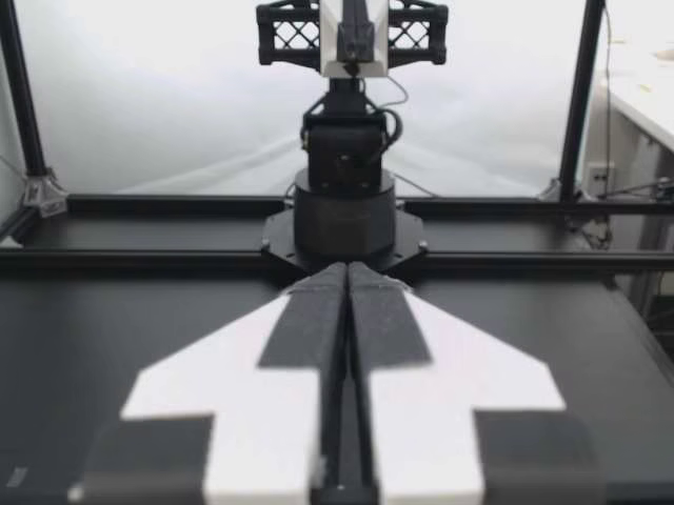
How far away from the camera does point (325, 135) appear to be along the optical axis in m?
0.666

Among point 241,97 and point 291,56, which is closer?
point 291,56

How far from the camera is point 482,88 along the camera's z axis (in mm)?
954

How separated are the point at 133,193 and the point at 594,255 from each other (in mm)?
650

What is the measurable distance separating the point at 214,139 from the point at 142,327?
38.7 centimetres

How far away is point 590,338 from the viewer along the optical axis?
2.181 ft

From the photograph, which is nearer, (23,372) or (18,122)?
(23,372)

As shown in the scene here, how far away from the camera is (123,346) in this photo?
655 millimetres

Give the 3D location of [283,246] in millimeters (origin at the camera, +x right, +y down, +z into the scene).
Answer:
(-87, -3, 790)

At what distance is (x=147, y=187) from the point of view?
101.6cm

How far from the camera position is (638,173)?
1.248 metres

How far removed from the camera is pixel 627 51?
107.5cm

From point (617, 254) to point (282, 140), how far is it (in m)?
0.490

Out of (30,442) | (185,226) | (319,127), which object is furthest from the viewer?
(185,226)

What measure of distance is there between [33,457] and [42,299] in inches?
9.89

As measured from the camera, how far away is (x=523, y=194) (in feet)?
3.354

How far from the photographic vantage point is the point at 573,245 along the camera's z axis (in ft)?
2.761

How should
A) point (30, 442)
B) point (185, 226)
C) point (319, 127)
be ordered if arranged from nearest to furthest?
1. point (30, 442)
2. point (319, 127)
3. point (185, 226)

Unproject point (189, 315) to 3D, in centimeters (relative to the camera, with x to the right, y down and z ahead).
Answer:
(-17.7, 7.0, 70.5)

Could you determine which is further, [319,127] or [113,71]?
[113,71]

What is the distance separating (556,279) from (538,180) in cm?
28.0

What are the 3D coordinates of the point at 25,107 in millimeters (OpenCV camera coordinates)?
(-444, -190, 898)

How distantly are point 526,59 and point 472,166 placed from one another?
170 mm
